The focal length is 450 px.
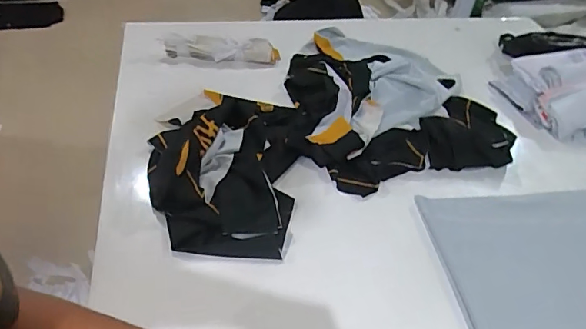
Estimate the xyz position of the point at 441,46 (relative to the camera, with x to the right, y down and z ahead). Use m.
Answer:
(0.427, -0.340, 1.301)

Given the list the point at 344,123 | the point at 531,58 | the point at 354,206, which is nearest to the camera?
the point at 354,206

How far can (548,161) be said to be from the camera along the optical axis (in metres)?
0.905

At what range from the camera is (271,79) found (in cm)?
104.0

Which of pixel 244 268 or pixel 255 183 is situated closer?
pixel 244 268

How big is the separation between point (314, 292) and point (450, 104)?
490mm

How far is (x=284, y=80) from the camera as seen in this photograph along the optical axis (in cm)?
103.8

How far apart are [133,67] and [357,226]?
0.672 metres

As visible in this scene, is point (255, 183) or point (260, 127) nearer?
point (255, 183)

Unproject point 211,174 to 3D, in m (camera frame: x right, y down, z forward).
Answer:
(-0.142, 0.018, 0.790)

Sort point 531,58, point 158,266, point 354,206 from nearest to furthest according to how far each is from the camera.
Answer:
1. point 158,266
2. point 354,206
3. point 531,58

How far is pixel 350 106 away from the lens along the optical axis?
89.8 centimetres

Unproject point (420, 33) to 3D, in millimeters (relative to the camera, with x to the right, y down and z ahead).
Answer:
(363, -374, 1288)

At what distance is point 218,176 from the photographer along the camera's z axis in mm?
789

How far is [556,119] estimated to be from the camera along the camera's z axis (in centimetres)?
94.9

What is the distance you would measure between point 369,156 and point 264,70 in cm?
36.7

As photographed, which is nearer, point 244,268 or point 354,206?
point 244,268

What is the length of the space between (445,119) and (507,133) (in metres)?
0.153

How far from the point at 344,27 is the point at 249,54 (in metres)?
0.345

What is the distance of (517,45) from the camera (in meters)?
1.121

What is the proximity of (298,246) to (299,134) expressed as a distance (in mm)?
247

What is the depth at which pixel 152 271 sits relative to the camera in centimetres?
66.3

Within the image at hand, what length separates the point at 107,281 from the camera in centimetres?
64.0
